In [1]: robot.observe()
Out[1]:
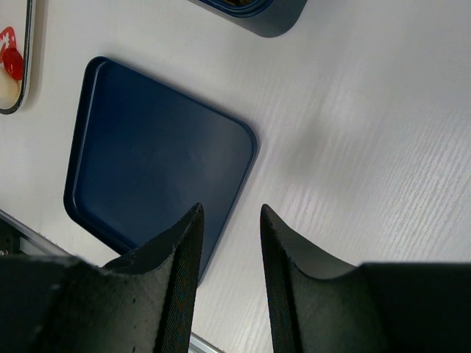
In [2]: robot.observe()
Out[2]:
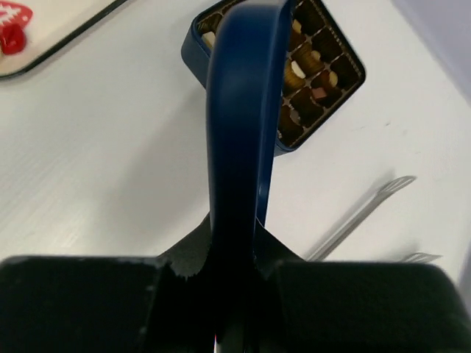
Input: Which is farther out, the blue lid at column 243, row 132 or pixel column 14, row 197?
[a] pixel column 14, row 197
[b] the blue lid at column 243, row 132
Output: a
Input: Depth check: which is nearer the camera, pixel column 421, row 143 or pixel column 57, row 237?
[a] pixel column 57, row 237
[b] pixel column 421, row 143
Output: a
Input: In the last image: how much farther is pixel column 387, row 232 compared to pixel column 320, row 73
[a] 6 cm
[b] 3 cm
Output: a
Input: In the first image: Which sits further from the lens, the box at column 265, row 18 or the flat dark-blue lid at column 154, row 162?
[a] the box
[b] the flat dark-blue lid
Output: b
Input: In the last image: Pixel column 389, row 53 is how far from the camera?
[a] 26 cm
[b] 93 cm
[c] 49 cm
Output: c
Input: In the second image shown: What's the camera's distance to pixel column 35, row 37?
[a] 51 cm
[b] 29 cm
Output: b
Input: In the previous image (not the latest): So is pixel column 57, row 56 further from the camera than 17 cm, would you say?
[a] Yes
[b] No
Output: a
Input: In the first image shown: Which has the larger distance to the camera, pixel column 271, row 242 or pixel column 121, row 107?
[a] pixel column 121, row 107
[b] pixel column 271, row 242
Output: a
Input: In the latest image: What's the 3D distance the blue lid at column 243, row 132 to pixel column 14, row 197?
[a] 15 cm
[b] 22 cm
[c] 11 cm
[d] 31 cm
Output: d
